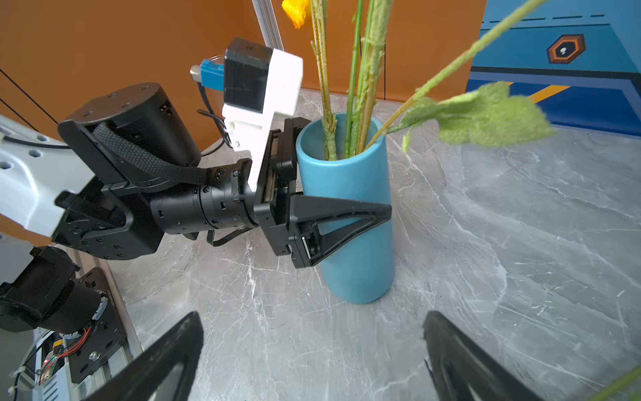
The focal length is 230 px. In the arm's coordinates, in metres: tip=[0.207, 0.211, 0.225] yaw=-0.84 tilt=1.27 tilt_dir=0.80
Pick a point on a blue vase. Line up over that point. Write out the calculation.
Blue vase: pixel (357, 269)
Where the gripper would land: (357, 391)
Offset right in the picture ~ 0.022 m
Offset up in the picture ~ 0.081 m
Picture right, in the arm's axes = (cos(yaw), sin(yaw)) = (cos(-0.84), sin(-0.84)) = (0.667, -0.745)
Picture up, in the arm's axes = (-sin(yaw), cos(yaw)) = (0.745, 0.667)
Move = offset right * picture right + offset up * picture up = 0.022 * (0.667, -0.745) + 0.081 * (0.745, 0.667) = (0.075, 0.038) m
New position = tip + move = (0.207, 0.211) + (0.075, 0.038) = (0.282, 0.249) m
Distance to move = sqrt(0.075**2 + 0.038**2) = 0.084 m
Lined up to begin with (within 0.02 m)? 0.084 >= 0.02, so no
